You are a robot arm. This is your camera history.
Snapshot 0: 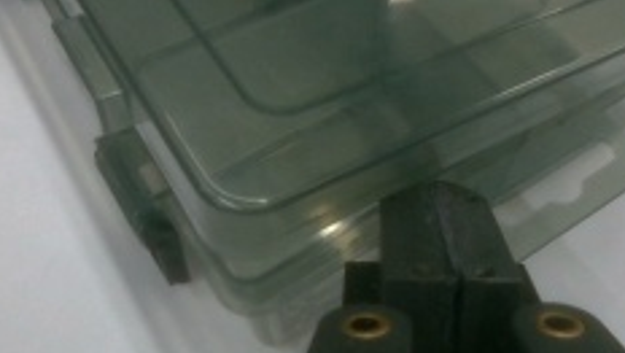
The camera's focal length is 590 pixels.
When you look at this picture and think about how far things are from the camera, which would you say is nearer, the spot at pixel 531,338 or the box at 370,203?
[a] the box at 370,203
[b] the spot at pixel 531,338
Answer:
b
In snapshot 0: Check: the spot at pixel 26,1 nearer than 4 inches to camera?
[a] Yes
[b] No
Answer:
b
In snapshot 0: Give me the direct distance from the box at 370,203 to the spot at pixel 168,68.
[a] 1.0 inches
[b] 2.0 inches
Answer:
b
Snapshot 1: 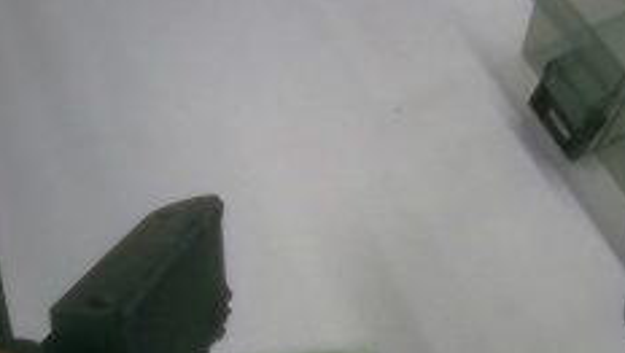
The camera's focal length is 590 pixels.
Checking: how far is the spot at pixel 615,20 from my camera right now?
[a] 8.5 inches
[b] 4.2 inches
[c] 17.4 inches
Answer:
a
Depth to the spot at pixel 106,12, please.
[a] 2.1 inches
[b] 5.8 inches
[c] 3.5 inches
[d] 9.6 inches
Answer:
d
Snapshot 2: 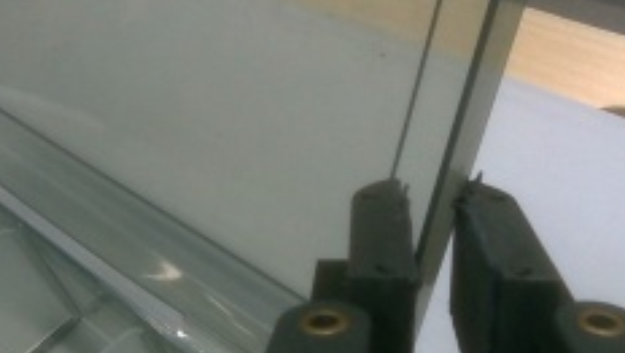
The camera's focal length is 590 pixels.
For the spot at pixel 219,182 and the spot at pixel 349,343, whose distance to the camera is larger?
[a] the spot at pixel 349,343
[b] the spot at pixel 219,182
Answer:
b
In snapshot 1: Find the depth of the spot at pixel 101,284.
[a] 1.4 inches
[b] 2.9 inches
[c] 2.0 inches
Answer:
b
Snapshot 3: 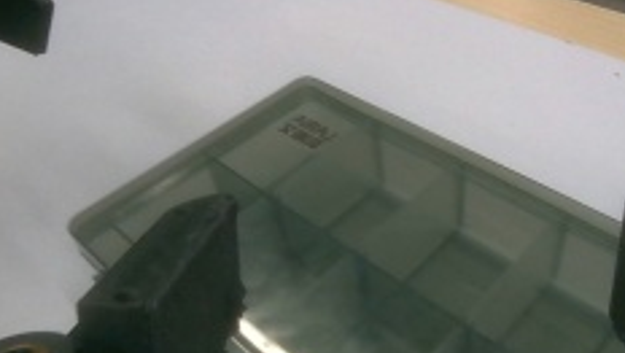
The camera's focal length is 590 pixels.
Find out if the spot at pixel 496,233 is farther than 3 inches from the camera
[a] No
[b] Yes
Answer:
b
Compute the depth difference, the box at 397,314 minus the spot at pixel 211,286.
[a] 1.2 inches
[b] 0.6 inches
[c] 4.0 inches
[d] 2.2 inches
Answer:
c
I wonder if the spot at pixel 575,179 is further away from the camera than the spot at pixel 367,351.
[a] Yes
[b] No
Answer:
a
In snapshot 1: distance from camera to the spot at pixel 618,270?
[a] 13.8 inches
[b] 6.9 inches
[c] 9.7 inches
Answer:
b
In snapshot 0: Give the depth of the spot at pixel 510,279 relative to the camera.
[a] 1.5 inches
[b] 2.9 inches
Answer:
b
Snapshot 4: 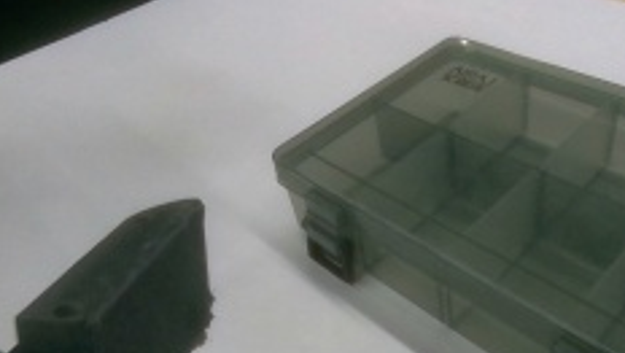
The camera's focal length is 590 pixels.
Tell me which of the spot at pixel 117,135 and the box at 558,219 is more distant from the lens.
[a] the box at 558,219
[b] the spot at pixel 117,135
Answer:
b
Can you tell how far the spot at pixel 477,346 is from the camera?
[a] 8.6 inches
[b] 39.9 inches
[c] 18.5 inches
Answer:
a
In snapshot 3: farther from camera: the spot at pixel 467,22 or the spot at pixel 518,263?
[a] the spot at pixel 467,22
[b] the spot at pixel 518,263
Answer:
a
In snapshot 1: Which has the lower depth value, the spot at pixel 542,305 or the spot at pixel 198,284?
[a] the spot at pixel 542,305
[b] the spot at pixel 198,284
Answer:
b
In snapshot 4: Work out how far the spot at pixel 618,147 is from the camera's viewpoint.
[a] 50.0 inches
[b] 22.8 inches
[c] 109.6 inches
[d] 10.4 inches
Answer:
d
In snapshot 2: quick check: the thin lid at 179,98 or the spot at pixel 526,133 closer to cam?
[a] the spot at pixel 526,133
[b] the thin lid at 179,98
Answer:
b
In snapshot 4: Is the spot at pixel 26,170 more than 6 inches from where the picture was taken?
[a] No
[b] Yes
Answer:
b
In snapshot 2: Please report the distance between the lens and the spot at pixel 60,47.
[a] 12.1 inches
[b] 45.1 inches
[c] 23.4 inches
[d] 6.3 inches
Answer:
d
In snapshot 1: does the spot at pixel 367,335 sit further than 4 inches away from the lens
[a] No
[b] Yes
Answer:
b
